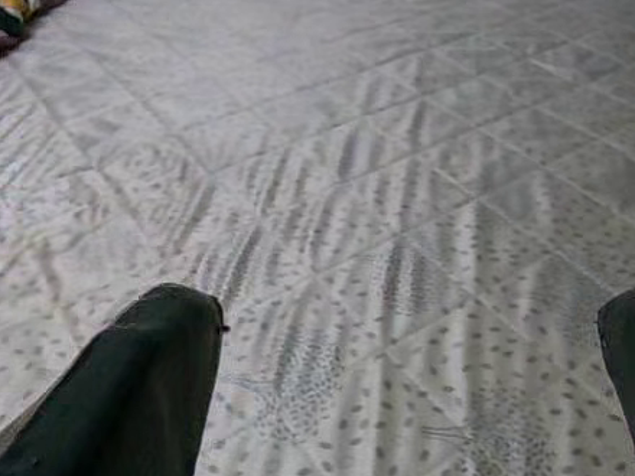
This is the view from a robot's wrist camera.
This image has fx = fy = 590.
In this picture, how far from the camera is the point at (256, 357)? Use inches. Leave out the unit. 18.2
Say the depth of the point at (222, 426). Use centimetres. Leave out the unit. 42.1
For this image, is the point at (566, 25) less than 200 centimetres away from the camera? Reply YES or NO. YES
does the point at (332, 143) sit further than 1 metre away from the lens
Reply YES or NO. NO
